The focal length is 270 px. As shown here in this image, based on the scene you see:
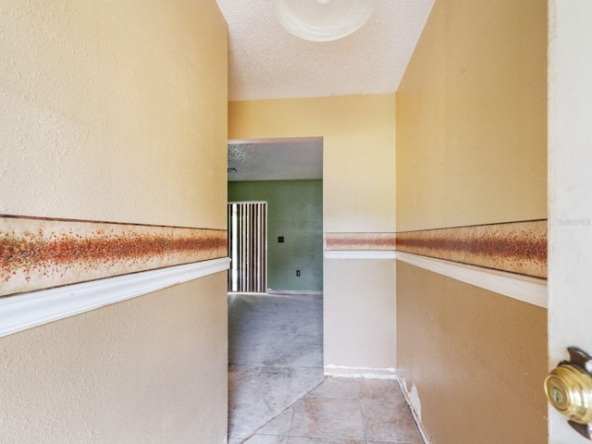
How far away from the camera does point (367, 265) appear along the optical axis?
7.53 ft

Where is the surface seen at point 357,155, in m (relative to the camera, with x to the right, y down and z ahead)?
(0.53, -0.57, 2.30)

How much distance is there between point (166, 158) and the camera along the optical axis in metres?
0.96

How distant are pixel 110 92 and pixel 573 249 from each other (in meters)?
0.98

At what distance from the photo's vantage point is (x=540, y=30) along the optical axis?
65 cm

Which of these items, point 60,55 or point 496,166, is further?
point 496,166

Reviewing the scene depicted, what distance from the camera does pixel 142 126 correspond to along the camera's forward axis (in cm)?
83

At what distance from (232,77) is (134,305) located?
186cm

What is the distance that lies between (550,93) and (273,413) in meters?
2.08

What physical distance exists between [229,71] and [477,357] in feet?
7.27

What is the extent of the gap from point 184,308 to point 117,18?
0.96 m

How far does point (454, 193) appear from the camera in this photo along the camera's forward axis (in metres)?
1.15

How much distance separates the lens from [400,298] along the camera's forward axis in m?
2.12

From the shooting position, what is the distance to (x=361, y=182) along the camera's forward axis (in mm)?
2297

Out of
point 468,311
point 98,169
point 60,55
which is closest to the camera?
point 60,55

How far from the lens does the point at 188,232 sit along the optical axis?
1.10 m

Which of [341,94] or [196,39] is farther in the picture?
[341,94]

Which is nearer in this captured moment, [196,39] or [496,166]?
[496,166]

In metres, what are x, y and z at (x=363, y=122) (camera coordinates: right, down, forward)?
(0.57, -0.85, 2.29)

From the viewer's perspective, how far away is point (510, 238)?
0.77 m

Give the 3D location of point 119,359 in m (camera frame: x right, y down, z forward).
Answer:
(-0.47, 0.37, 0.72)

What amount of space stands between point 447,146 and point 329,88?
1.30 m

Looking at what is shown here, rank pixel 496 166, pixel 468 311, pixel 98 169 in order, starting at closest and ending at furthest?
pixel 98 169 → pixel 496 166 → pixel 468 311
